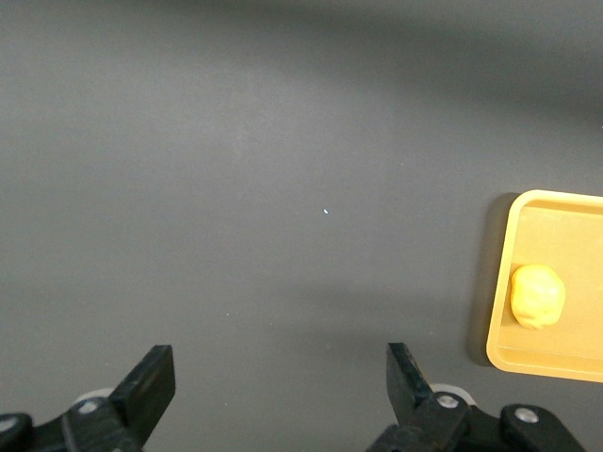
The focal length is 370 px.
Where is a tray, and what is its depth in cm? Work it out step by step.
Pixel: (553, 228)
Edge pixels: (543, 375), (563, 193)
Apparent size = sqrt((563 - 543)^2 + (375 - 193)^2) = 183 px
Actual size: about 26.3 cm
Distance = focal length * actual size / apparent size = 370 * 26.3 / 183 = 53.2 cm
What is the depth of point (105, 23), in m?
0.514
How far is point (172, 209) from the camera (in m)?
0.538
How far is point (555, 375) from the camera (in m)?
0.526
